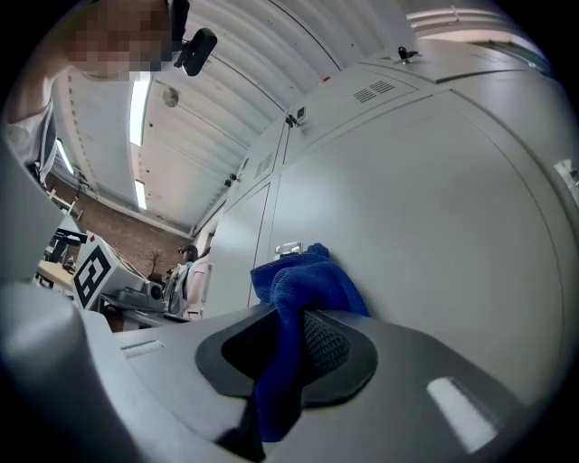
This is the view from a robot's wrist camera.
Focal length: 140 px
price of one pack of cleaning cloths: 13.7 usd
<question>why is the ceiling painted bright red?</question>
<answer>it isn't red, the ceiling is a whitish grey.</answer>
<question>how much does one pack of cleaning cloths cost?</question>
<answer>one pack of cleaning cloths costs 13.7 usd.</answer>
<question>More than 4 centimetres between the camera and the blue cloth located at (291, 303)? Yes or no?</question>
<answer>yes</answer>
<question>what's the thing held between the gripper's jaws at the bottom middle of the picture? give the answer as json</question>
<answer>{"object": "blue cloth"}</answer>
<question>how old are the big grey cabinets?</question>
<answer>i can't tell how old they are from a photo.</answer>
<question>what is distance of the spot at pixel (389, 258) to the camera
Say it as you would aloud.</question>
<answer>eight centimetres</answer>
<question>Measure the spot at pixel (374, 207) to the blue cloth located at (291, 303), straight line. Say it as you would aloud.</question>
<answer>ten centimetres</answer>
